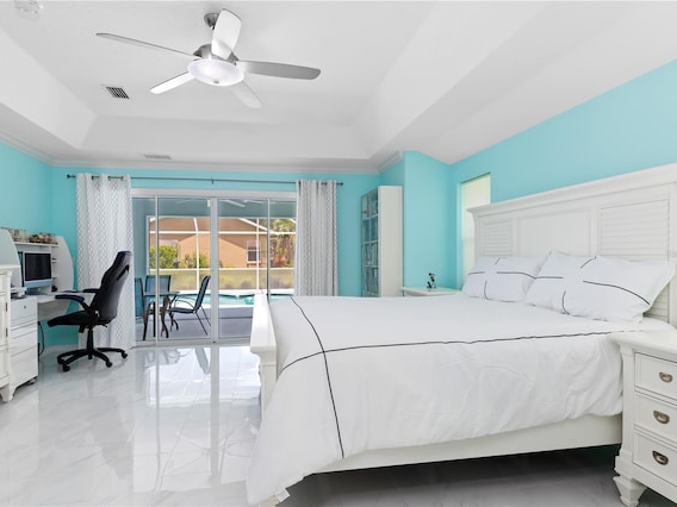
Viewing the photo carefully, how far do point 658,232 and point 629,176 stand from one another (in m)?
0.34

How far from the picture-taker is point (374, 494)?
1848 mm

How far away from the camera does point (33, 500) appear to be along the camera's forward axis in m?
1.75

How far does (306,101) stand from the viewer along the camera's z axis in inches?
155

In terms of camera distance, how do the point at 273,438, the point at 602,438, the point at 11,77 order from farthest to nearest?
the point at 11,77
the point at 602,438
the point at 273,438

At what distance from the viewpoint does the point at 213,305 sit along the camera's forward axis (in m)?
5.12

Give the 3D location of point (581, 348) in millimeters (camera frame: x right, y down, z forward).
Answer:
(1089, 426, 1841)

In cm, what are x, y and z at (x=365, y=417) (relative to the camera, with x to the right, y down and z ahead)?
(10, 65, 160)

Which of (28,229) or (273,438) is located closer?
(273,438)

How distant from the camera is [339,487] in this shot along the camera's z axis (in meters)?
1.90

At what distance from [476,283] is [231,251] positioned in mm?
3254

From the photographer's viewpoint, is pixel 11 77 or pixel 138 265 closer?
pixel 11 77

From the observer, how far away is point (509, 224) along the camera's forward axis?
11.1 feet

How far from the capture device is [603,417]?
1902 millimetres

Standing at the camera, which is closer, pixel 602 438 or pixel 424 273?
pixel 602 438

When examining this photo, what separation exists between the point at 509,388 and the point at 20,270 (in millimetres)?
4068

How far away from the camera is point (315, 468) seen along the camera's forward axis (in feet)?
4.85

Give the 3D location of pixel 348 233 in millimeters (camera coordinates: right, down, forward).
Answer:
(131, -265, 5428)

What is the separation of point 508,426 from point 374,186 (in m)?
4.07

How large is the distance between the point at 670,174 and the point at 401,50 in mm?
1913

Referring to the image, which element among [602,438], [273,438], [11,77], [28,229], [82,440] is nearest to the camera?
[273,438]

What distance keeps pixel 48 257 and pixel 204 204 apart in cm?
181

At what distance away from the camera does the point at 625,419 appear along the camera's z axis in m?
1.84
